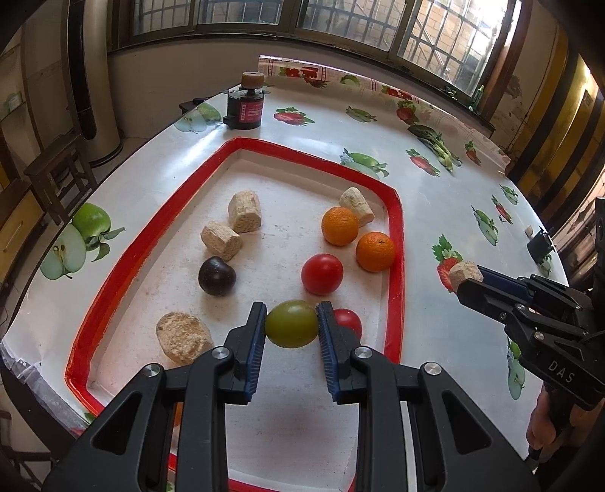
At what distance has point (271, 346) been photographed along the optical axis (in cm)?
15.2

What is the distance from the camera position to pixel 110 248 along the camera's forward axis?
6.68 inches

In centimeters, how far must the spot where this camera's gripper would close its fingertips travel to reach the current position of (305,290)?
5.4

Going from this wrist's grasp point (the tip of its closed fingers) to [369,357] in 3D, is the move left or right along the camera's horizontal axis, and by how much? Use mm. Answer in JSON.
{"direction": "right", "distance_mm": 29}

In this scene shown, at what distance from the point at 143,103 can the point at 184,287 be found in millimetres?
1904

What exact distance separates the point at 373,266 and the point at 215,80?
60.54 inches

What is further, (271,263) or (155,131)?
(155,131)

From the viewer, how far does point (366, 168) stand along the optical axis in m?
0.318

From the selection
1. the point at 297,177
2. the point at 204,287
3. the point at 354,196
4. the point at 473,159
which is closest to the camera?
the point at 204,287

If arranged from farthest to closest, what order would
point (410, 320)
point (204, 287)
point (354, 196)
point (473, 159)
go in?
point (473, 159), point (354, 196), point (410, 320), point (204, 287)

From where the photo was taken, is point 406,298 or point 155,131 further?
point 155,131

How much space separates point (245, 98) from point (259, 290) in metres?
0.278

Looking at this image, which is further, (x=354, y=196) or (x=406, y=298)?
(x=354, y=196)

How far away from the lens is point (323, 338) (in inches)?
3.89

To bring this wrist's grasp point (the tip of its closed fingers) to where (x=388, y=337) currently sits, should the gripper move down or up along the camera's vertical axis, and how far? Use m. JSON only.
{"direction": "down", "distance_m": 0.031}

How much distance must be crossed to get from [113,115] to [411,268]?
209.9 centimetres

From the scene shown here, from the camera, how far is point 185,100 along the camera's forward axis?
4.135 feet

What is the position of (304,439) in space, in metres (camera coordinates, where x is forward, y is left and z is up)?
(0.115, -0.009, -0.126)

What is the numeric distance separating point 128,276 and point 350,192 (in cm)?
21.6

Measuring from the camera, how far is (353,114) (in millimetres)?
462

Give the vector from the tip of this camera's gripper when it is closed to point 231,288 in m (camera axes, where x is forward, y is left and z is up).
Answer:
(0.042, 0.045, 0.004)

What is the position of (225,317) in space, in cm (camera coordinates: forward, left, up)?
(15.8, 4.7, -5.0)

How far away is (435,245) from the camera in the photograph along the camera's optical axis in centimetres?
24.9

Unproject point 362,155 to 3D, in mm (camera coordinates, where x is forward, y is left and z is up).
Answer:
(339, -115, 148)

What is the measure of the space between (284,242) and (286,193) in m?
0.065

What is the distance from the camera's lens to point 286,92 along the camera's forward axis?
48.0 cm

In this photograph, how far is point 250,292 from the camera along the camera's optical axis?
0.174 metres
